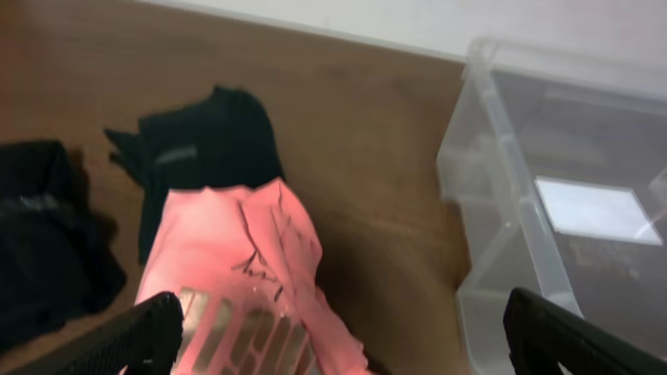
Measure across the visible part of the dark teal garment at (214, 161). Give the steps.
Real span ≈ 13.0 cm
Edges: (144, 189), (273, 138)
Span in pixels = √((273 − 144)² + (189 − 138)²) = 139 px
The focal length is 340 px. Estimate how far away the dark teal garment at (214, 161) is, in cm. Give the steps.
Depth = focal length × real span ÷ span in pixels = 340 × 13.0 ÷ 139 = 31.8 cm
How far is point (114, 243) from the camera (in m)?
0.277
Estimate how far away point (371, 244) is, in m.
0.312
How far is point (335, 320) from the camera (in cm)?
22.0
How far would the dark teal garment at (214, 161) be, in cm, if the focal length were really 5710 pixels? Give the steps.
Depth = focal length × real span ÷ span in pixels = 5710 × 13.0 ÷ 139 = 534.0 cm
